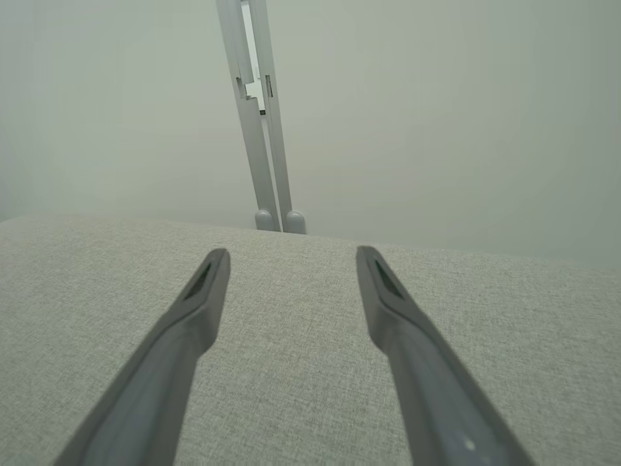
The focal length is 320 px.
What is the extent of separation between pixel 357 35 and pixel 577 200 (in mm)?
413

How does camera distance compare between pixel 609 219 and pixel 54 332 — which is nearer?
pixel 54 332

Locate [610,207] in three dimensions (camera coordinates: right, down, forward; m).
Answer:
(0.444, -0.038, 0.497)

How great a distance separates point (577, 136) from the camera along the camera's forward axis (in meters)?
0.464

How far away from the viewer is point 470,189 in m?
0.546

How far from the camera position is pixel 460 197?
21.97 inches

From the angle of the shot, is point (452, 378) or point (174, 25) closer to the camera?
point (452, 378)

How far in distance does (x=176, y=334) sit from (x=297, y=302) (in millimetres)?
184

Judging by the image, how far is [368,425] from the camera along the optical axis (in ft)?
0.554

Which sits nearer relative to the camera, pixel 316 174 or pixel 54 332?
pixel 54 332

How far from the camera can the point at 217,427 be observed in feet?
0.556

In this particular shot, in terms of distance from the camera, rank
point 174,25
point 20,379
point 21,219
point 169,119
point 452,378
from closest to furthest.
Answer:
point 452,378, point 20,379, point 21,219, point 174,25, point 169,119

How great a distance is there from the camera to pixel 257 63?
54.1 centimetres

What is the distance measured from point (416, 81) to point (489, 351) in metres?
0.412

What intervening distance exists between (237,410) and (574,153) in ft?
1.822

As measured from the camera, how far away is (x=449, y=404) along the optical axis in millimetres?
63

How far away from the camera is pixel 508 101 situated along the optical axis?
467 mm

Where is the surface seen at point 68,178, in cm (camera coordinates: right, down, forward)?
(-65.1, -14.6, 79.4)

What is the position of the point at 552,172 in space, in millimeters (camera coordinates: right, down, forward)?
(358, -90, 498)

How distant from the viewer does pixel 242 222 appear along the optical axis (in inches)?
28.75

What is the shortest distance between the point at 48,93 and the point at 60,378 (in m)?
0.767

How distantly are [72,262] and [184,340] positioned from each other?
35.0cm

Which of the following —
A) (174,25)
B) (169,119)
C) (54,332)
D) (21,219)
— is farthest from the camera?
(169,119)
